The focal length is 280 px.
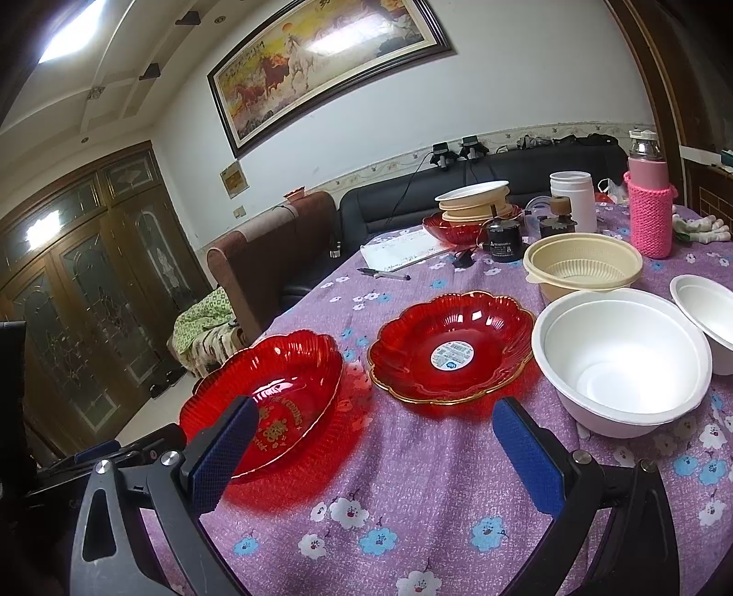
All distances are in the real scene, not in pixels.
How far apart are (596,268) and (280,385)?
1.360 ft

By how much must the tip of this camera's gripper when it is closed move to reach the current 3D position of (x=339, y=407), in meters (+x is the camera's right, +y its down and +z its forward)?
(-0.034, 0.051, 0.130)

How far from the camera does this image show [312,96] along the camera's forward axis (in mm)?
1480

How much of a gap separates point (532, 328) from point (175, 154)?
3.576 m

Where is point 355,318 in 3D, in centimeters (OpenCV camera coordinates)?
(-2.5, 0.4, 39.7)

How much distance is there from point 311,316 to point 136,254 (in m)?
3.083

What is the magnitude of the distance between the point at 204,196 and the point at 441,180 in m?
2.442

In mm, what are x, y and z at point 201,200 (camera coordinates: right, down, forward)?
(-1851, -1234, 2435)

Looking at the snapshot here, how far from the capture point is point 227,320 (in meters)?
1.820

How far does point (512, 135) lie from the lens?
1.220m

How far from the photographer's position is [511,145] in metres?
1.256

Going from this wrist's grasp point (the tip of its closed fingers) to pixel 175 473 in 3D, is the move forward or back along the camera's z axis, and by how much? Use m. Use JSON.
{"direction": "back", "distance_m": 0.073}

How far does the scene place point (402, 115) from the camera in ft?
4.601

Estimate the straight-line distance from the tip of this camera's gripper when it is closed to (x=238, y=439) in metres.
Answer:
0.066

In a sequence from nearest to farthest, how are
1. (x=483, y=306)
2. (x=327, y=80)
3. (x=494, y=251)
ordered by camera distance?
(x=483, y=306) < (x=494, y=251) < (x=327, y=80)

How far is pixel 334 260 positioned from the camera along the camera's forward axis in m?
1.597

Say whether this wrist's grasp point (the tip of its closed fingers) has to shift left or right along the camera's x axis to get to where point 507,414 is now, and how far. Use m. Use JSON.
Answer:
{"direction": "right", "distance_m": 0.049}

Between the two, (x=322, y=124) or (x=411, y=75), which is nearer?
(x=411, y=75)

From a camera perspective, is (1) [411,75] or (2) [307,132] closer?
(1) [411,75]

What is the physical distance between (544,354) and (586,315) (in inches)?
3.17

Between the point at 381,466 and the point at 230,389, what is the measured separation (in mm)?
218

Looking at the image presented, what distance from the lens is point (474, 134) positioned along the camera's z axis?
1315mm

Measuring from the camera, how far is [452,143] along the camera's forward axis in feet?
4.518

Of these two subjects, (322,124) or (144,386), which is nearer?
(322,124)

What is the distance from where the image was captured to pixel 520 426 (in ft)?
0.268

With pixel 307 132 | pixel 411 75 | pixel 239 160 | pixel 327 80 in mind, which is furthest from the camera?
pixel 239 160

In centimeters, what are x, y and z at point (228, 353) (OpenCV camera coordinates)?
(-92.2, 23.8, 161.3)
